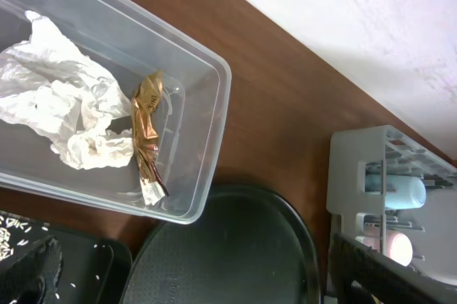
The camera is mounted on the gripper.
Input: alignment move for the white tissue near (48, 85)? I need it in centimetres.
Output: Left 14.2 cm and up 1.5 cm
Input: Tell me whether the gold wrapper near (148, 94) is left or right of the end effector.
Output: Left
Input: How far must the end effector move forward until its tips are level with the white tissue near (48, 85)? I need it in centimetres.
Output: Around 19.3 cm
